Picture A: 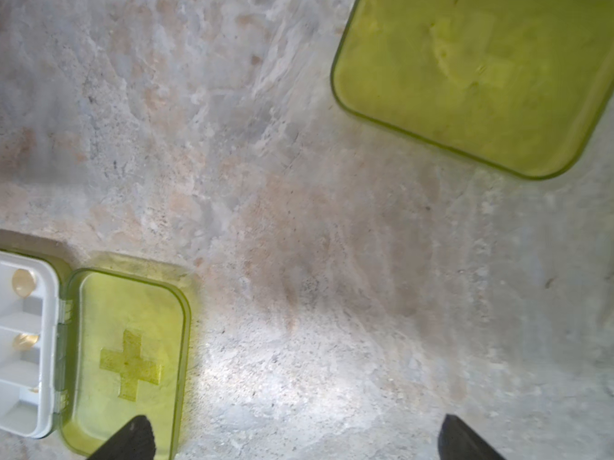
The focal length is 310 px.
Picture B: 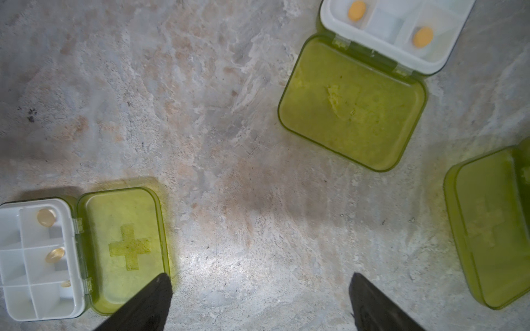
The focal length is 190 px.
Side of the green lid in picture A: right.
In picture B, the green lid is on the right.
